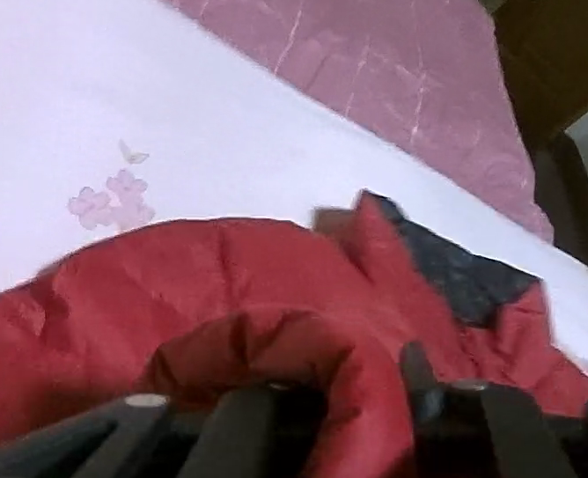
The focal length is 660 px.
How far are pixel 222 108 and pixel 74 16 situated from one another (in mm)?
97

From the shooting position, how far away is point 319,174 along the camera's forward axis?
380mm

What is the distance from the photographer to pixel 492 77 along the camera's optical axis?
1.524m

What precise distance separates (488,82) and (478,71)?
0.120 feet

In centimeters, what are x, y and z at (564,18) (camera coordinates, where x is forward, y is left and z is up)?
(267.3, -120.4, 99.2)

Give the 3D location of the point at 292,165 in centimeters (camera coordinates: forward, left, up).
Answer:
(37.1, 0.1, 4.1)

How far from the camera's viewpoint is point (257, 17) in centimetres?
96.2

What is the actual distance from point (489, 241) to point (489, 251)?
1.0cm

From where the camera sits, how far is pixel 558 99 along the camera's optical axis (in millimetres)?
3010

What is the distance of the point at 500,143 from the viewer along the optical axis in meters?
1.318

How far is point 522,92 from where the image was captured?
298.9 cm

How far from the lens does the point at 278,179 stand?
0.356 metres

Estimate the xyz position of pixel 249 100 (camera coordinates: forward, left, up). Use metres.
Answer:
(0.377, 0.027, 0.079)

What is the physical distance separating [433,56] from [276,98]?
1051 mm

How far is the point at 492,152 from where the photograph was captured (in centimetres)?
125.7

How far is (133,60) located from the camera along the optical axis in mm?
328
